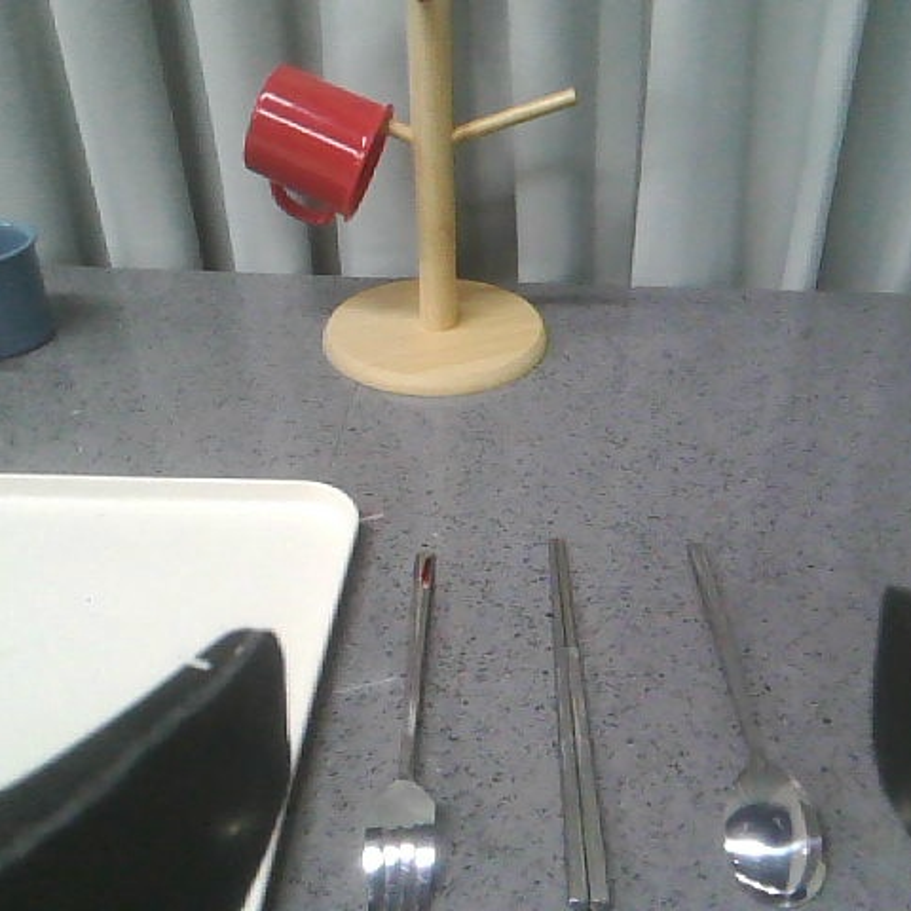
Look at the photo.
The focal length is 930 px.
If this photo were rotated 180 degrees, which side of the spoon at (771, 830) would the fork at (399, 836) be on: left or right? right
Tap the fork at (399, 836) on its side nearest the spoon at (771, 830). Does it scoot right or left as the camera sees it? left
